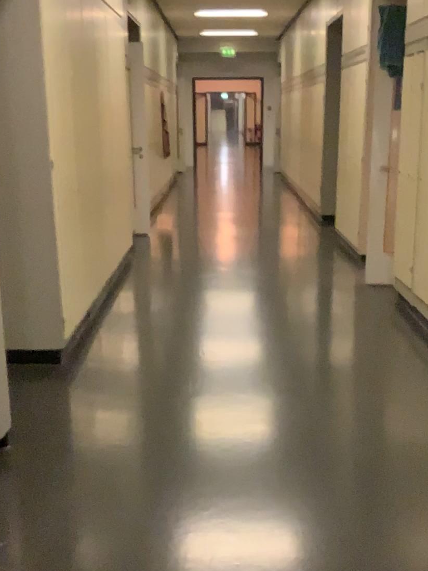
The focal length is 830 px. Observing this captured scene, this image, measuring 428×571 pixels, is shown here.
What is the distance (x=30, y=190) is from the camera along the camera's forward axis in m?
4.52

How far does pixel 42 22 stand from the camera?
14.7ft

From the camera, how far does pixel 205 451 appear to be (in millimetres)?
3551

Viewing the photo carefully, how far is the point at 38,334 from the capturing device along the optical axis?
15.5 ft

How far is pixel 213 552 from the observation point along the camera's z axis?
8.89 feet

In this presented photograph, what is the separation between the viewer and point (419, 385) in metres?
4.39

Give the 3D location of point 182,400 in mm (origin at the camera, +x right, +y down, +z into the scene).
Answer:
(-160, 582, 4166)

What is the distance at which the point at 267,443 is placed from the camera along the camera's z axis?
3632 millimetres

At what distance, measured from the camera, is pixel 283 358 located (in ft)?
16.0

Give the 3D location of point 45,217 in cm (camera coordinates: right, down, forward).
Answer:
(-91, -36, 457)

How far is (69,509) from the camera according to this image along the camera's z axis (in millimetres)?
3023
